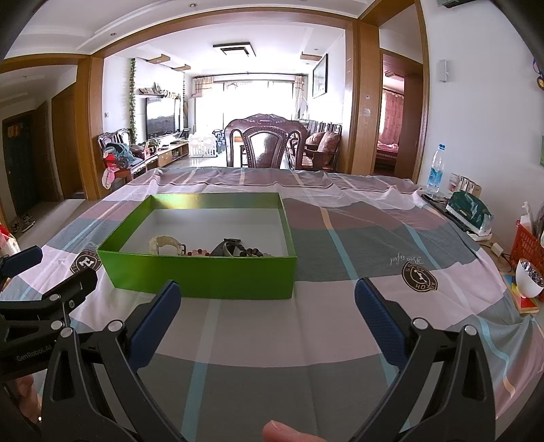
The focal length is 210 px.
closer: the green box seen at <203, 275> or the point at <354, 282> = the green box seen at <203, 275>
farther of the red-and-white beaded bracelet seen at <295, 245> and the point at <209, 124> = not in this picture
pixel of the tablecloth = <272, 340>
